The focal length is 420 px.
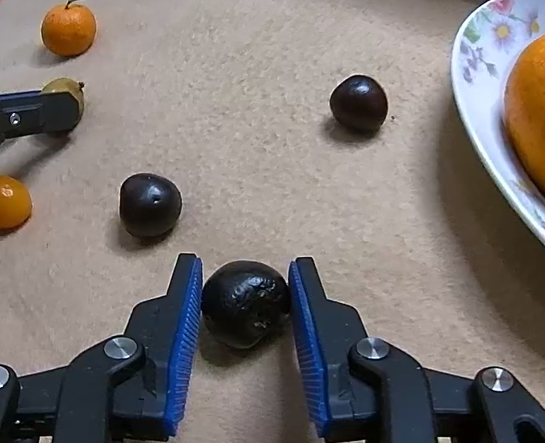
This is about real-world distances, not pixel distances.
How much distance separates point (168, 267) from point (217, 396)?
0.165ft

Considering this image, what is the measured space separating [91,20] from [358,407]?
10.00 inches

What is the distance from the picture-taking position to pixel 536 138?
4.57 inches

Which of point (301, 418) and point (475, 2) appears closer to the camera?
point (301, 418)

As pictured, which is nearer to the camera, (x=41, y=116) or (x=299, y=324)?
(x=299, y=324)

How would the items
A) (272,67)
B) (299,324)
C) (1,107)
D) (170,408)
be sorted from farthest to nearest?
(272,67), (1,107), (299,324), (170,408)

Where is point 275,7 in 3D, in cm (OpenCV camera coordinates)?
(0.3, -12.2, 22.0)

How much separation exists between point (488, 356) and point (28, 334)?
16.0 centimetres

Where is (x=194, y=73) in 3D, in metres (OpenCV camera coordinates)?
(-0.039, -0.075, 0.201)

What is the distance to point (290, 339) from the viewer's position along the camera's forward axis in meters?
0.130

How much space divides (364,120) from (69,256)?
129mm

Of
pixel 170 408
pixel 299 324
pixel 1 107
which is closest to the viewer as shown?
pixel 170 408

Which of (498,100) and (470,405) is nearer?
(470,405)

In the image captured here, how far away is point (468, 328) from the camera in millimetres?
123

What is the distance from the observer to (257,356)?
0.419 feet

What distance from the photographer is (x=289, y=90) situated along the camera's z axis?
0.609ft

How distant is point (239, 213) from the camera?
0.156 meters

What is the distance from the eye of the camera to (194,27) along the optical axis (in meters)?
0.221

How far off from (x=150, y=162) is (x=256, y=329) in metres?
0.093

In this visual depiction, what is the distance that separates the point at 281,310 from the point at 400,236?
0.052m

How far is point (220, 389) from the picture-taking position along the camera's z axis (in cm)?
12.3

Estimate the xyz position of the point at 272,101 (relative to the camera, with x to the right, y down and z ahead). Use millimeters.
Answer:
(0, -53, 183)

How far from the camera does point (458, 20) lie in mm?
193
